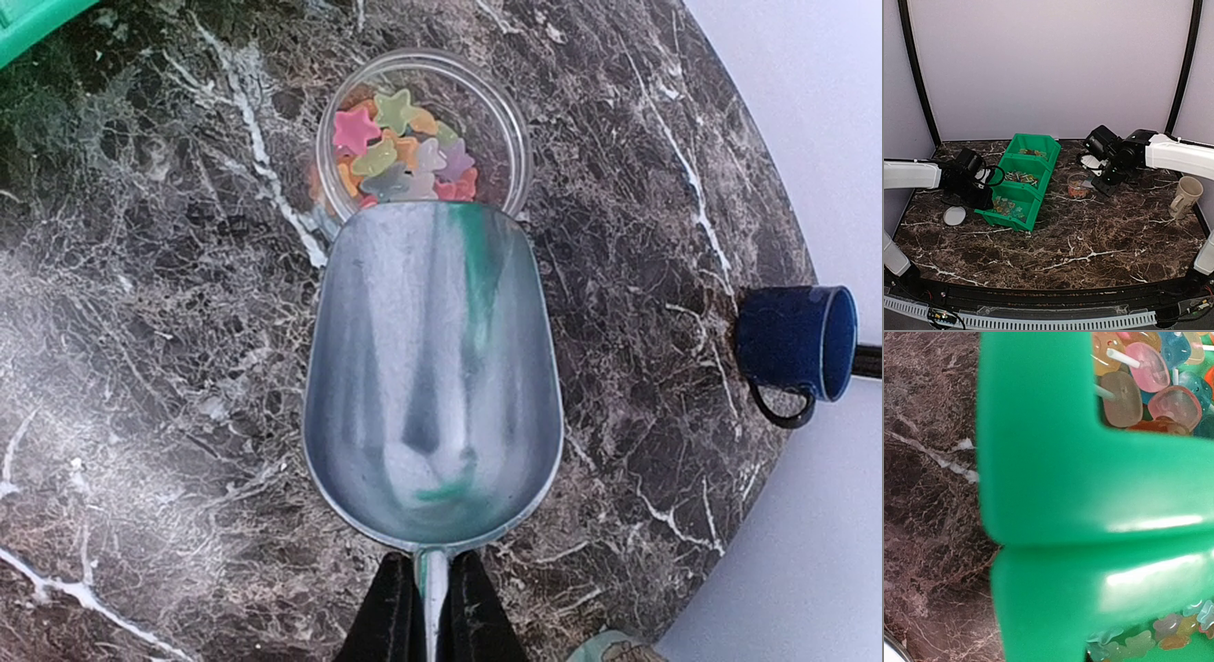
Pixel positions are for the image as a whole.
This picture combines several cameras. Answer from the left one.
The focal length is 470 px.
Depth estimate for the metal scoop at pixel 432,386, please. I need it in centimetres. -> about 10.8 cm
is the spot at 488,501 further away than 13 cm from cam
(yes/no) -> no
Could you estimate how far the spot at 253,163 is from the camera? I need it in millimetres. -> about 196 mm
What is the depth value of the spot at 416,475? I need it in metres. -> about 0.098 m
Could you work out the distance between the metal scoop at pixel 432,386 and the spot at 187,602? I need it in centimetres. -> about 19.8 cm
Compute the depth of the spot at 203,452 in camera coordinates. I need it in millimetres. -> about 196 mm
